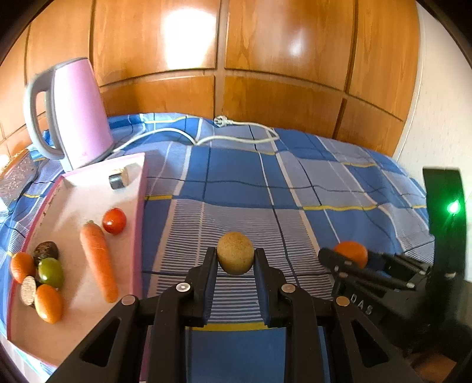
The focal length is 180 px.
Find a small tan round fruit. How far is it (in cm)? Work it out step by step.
Position in the image: (235, 249)
Edge pixels: (217, 253), (253, 253)
Apparent size = 253 - 217 = 36 px
True size ≈ 2.2 cm
Distance = focal length * true size / apparent size = 180 * 2.2 / 36 = 11.0 cm
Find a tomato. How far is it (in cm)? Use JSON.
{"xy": [114, 222], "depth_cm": 16.5}
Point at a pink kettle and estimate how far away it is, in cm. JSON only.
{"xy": [87, 141], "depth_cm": 25.5}
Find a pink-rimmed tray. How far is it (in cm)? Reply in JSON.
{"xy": [81, 194], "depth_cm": 22.2}
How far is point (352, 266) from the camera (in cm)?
11.8
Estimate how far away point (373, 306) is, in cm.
7.0
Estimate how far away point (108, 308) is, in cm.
11.4
